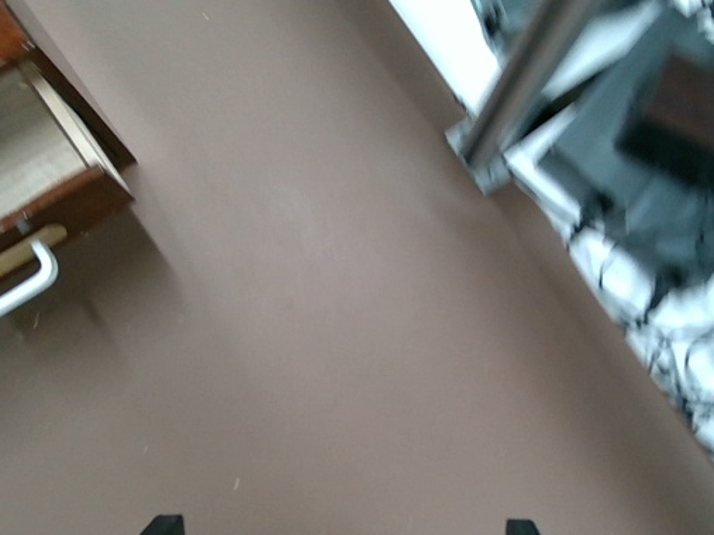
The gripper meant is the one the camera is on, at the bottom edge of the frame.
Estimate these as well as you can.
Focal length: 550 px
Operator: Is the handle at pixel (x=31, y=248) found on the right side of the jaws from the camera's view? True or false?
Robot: false
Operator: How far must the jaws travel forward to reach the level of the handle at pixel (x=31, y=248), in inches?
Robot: roughly 11.1 inches
